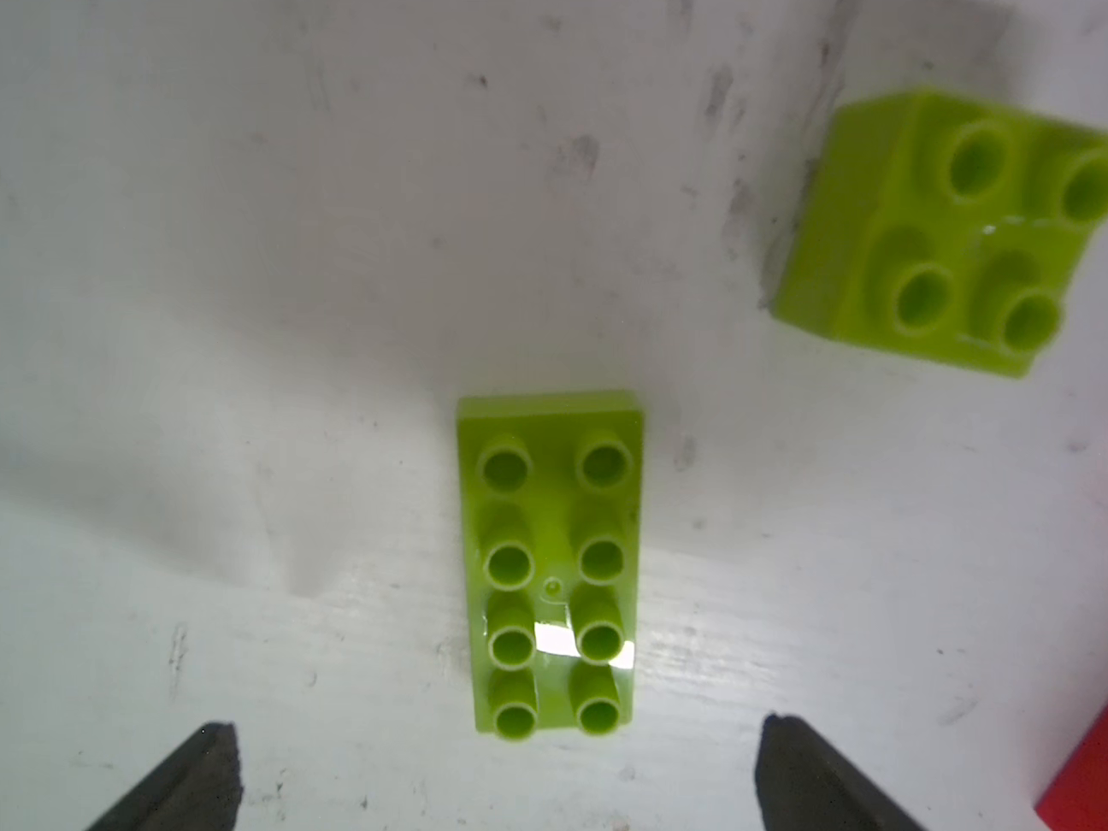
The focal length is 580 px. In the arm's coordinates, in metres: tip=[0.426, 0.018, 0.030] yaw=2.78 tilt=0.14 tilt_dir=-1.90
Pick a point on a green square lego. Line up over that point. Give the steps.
Green square lego: pixel (947, 231)
Going straight down, the gripper lands at: (500, 687)
Error right in the image ≈ 0.063 m
Error up in the image ≈ 0.077 m
Image right, in the arm's axes = (cos(yaw), sin(yaw)) = (cos(2.78), sin(2.78)) = (-0.935, 0.354)
Image up, in the arm's axes = (-sin(yaw), cos(yaw)) = (-0.354, -0.935)
Move = error right * image right + error up * image up = 0.063 * (-0.935, 0.354) + 0.077 * (-0.354, -0.935) = (-0.086, -0.050) m
Goal = tip + move = (0.426, 0.018) + (-0.086, -0.050) = (0.340, -0.032) m
Length of the move = sqrt((-0.086)^2 + (-0.050)^2) = 0.099 m
Lined up already (within 0.02 m)? 0.099 >= 0.02, so no
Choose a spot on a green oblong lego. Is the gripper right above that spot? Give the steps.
Green oblong lego: pixel (553, 562)
Going straight down, the gripper lands at: (500, 687)
Error right in the image ≈ 0.010 m
Error up in the image ≈ 0.024 m
Image right, in the arm's axes = (cos(yaw), sin(yaw)) = (cos(2.78), sin(2.78)) = (-0.935, 0.354)
Image up, in the arm's axes = (-sin(yaw), cos(yaw)) = (-0.354, -0.935)
Move = error right * image right + error up * image up = 0.010 * (-0.935, 0.354) + 0.024 * (-0.354, -0.935) = (-0.018, -0.019) m
Goal = tip + move = (0.426, 0.018) + (-0.018, -0.019) = (0.408, -0.001) m
Length of the move = sqrt((-0.018)^2 + (-0.019)^2) = 0.026 m
Lined up (within 0.02 m)? 0.026 >= 0.02, so no
